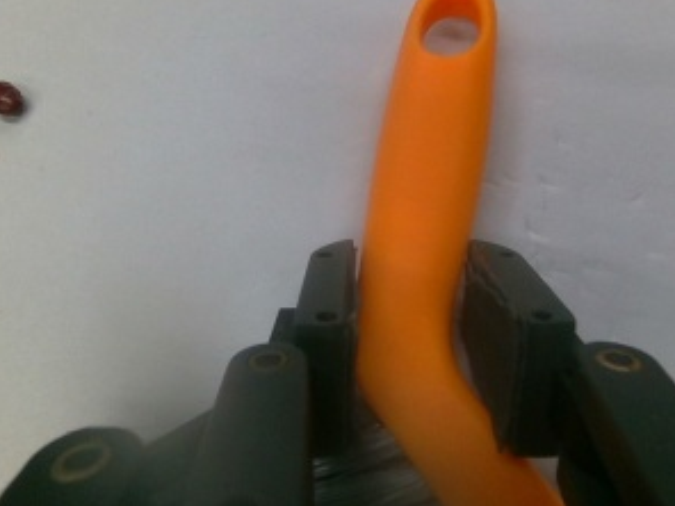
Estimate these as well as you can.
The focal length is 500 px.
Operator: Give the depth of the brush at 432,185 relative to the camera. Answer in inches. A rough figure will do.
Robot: 4 in
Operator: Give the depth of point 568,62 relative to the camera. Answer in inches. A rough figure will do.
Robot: 5 in
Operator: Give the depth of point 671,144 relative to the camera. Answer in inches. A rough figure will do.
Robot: 4 in
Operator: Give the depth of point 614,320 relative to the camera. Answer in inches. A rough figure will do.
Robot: 4 in
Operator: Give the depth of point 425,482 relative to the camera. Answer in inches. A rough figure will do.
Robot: 3 in
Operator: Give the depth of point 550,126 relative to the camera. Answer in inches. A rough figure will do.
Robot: 5 in
